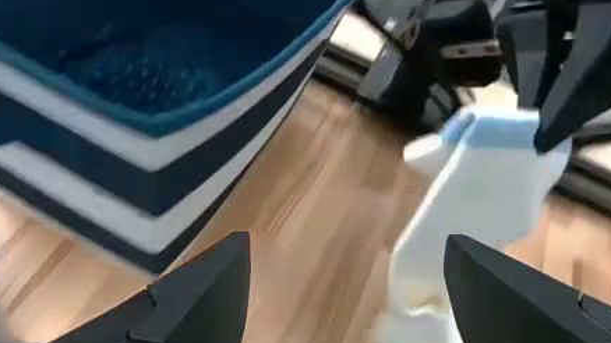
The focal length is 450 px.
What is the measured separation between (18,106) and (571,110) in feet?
0.971

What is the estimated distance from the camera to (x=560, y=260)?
1.813ft

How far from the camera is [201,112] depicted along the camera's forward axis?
0.747 ft

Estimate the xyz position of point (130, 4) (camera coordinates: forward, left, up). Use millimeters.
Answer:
(554, 214, 203)

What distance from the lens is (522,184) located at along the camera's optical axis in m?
0.238

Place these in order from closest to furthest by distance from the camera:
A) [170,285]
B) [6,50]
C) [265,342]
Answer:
[170,285]
[6,50]
[265,342]

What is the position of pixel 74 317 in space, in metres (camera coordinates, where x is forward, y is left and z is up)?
(0.398, 0.206, -0.130)

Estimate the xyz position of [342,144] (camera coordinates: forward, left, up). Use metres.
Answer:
(0.597, -0.049, 0.036)

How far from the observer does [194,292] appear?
74mm

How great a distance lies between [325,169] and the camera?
1.848 ft

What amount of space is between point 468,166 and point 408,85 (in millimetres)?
384

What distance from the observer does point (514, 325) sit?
0.076 meters

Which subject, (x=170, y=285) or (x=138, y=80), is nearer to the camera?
(x=170, y=285)

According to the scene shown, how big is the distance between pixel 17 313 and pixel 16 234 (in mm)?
81

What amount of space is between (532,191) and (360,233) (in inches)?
11.34

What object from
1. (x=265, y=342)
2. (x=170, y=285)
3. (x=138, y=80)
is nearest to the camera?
(x=170, y=285)

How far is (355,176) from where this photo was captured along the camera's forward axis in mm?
567

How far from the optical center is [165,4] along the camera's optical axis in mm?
592

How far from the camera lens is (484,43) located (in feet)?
1.601

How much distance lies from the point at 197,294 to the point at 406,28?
1.721ft

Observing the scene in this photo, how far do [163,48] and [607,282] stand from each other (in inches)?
24.59

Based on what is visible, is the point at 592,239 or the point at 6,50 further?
the point at 592,239

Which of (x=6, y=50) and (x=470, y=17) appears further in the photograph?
(x=470, y=17)
